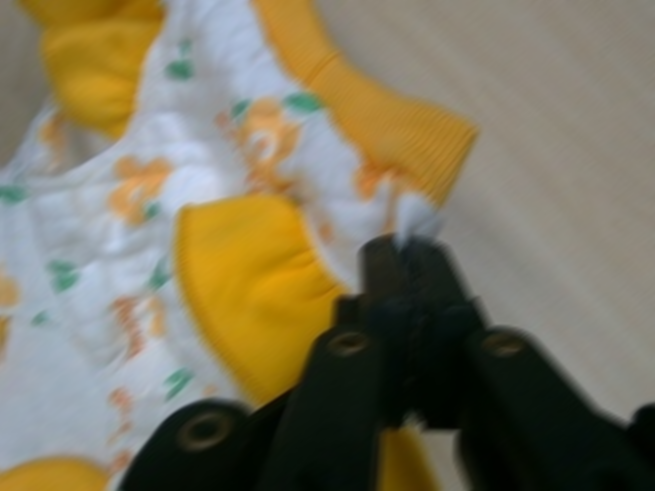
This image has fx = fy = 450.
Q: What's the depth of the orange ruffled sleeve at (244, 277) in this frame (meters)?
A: 0.101 meters.
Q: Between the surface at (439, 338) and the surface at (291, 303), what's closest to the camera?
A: The surface at (439, 338).
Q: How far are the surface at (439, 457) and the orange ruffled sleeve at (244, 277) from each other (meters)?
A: 0.132 meters.
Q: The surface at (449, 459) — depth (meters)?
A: 0.181 meters.
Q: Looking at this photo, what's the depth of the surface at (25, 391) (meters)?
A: 0.191 meters.
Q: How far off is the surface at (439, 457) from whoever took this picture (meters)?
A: 0.182 meters.
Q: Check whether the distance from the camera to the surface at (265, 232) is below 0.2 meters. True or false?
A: True.
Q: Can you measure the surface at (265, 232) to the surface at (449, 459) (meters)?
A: 0.135 meters.
